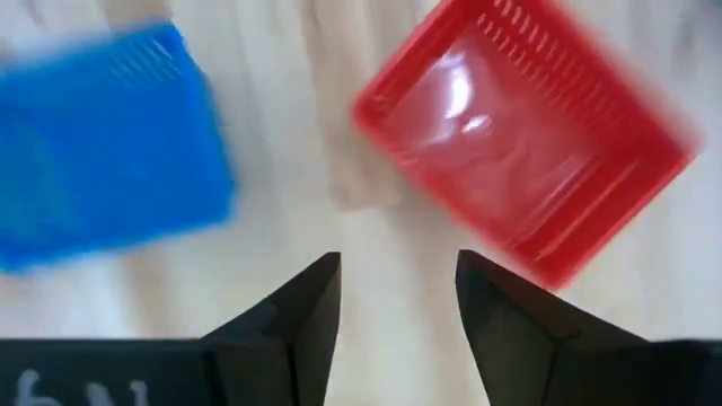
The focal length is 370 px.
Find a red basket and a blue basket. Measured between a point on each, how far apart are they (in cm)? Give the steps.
Red basket: pixel (508, 117), depth ≈ 25.7 cm
Blue basket: pixel (116, 179), depth ≈ 26.4 cm
Difference across the image ≈ 28.6 cm
Depth difference = 26.4 − 25.7 = 0.7 cm
Straight-line distance = √(difference across the image² + depth difference²) = √(28.6² + 0.7²) = 28.6 cm
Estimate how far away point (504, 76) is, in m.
0.251
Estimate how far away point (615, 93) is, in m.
0.219
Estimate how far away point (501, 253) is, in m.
0.271
